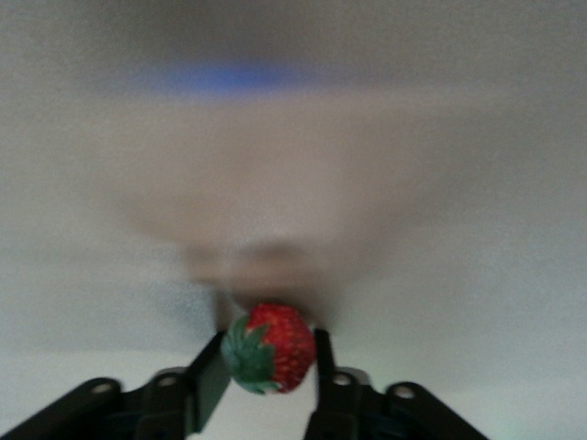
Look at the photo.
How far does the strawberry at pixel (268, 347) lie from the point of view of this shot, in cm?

~12.2 cm

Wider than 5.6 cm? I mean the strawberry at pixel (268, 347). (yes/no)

no

